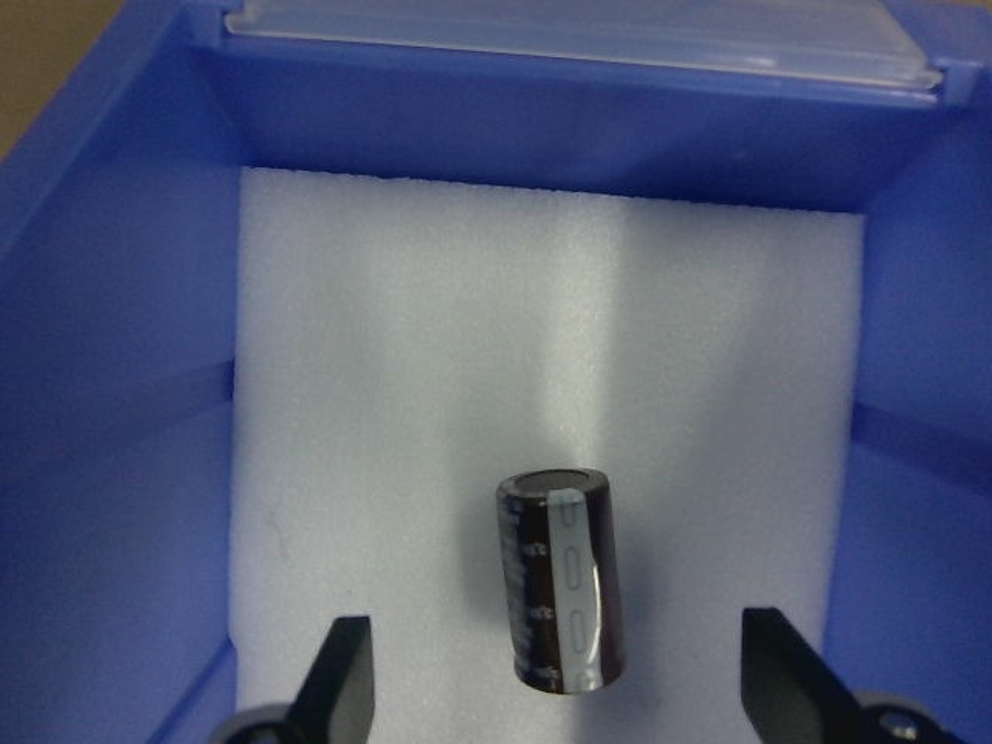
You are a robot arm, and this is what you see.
Distance from the fingertips to the capacitor near [555, 515]: 3 centimeters.
